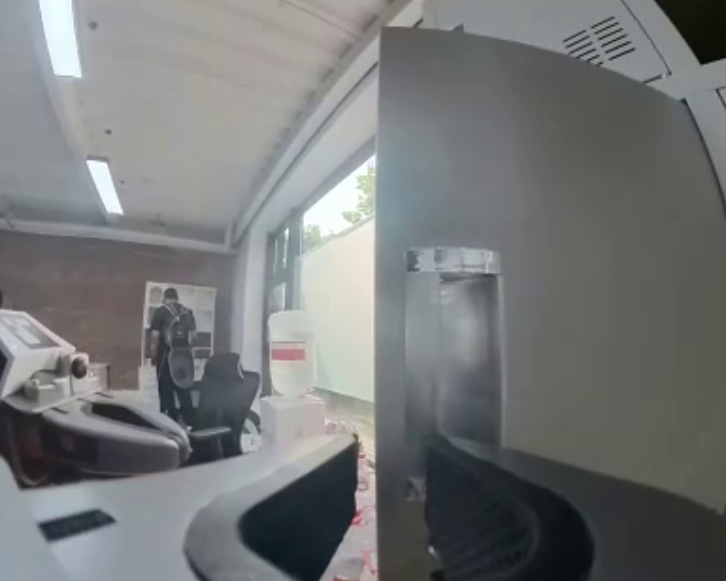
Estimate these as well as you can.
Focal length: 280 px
1. i need the depth for point (321, 338)
Options: 243 centimeters | 123 centimeters
243 centimeters
2. i need the depth for point (223, 449)
Options: 393 centimeters | 234 centimeters | 658 centimeters | 140 centimeters
140 centimeters
3. i need the depth for point (246, 119)
Options: 97 centimeters | 454 centimeters | 210 centimeters
210 centimeters
4. i need the depth for point (151, 163)
Options: 409 centimeters | 666 centimeters | 251 centimeters
251 centimeters
5. i need the depth for point (349, 323)
Options: 447 centimeters | 206 centimeters
206 centimeters
